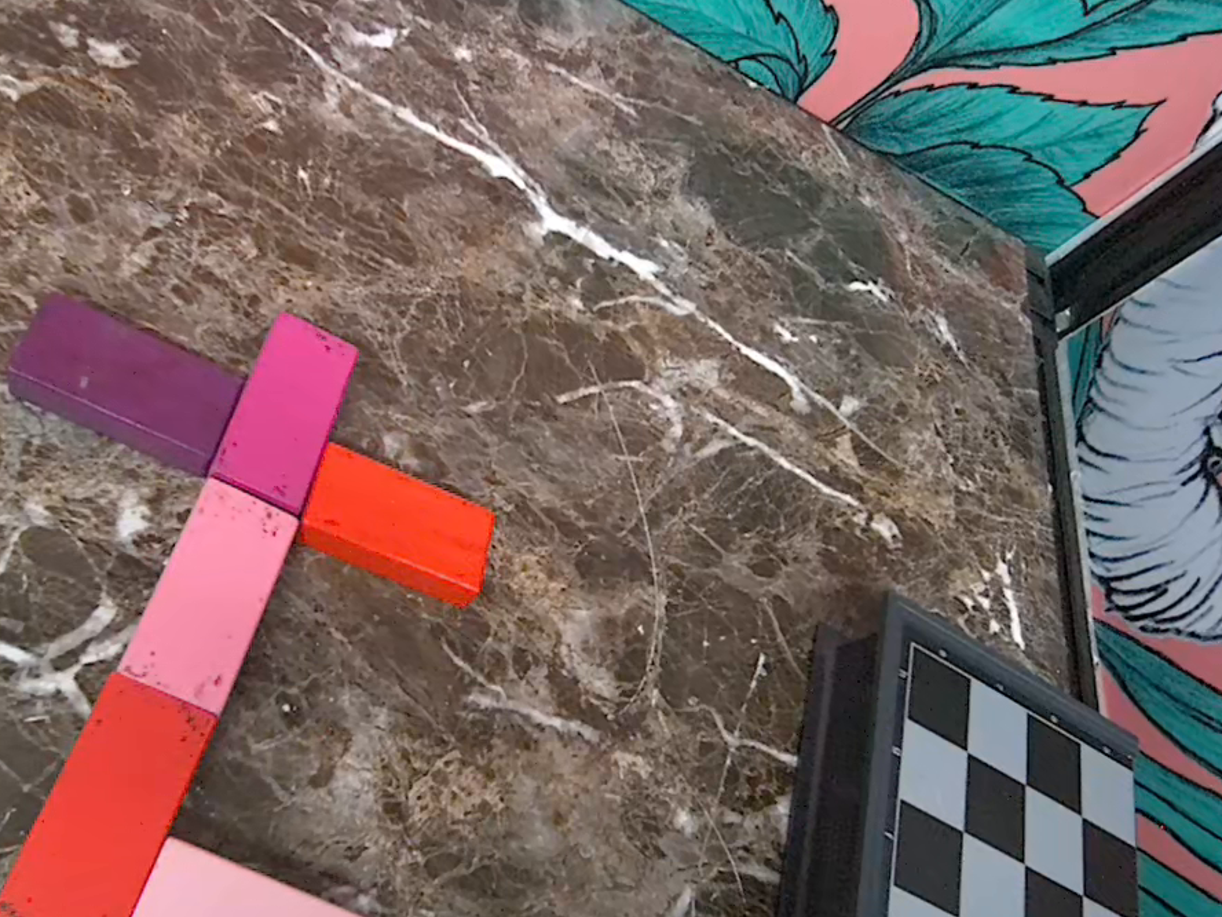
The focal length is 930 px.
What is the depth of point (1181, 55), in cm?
47.4
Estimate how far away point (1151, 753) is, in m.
0.47
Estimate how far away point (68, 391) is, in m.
0.27
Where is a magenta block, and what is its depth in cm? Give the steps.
Position in the image: (292, 395)
Endpoints: (254, 495), (319, 330)
Span in the image = sqrt((319 - 254)**2 + (495 - 330)**2) = 177 px
Real span ~ 5.9 cm
Depth = focal length * real span / span in the image = 930 * 5.9 / 177 = 31.0 cm
